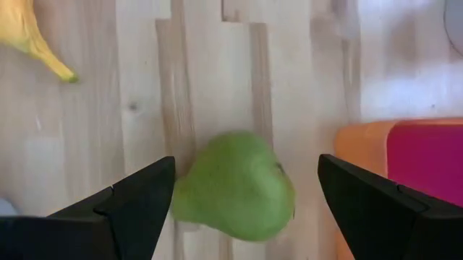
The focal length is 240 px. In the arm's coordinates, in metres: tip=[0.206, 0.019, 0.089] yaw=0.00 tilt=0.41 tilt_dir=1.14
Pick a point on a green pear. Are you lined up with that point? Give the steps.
Green pear: at (234, 197)
Spot straight below the gripper: (233, 158)
Gap right in the picture ≈ -0.001 m
Gap up in the picture ≈ -0.024 m
Picture right, in the arm's axes = (cos(yaw), sin(yaw)) = (cos(0.00), sin(0.00)) = (1.000, 0.000)
Picture up, in the arm's axes = (-sin(yaw), cos(yaw)) = (0.000, 1.000)
Move = gap right × picture right + gap up × picture up = -0.001 × (1.000, 0.000) + (-0.024) × (0.000, 1.000) = (-0.001, -0.024) m
Goal = tip + move = (0.206, 0.019) + (-0.001, -0.024) = (0.205, -0.005) m
Length of the move = √((-0.001)² + (-0.024)²) = 0.024 m
Lined up (within 0.02 m)? 0.024 ≥ 0.02, so no
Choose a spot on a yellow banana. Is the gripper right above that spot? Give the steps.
Yellow banana: at (19, 32)
Spot straight below the gripper: (233, 158)
Gap right in the picture ≈ -0.140 m
Gap up in the picture ≈ 0.082 m
Picture right, in the arm's axes = (cos(yaw), sin(yaw)) = (cos(0.00), sin(0.00)) = (1.000, 0.000)
Picture up, in the arm's axes = (-sin(yaw), cos(yaw)) = (0.000, 1.000)
Move = gap right × picture right + gap up × picture up = -0.140 × (1.000, 0.000) + 0.082 × (0.000, 1.000) = (-0.140, 0.082) m
Goal = tip + move = (0.206, 0.019) + (-0.140, 0.082) = (0.066, 0.101) m
Length of the move = √((-0.140)² + 0.082²) = 0.162 m
Lined up (within 0.02 m)? 0.162 ≥ 0.02, so no
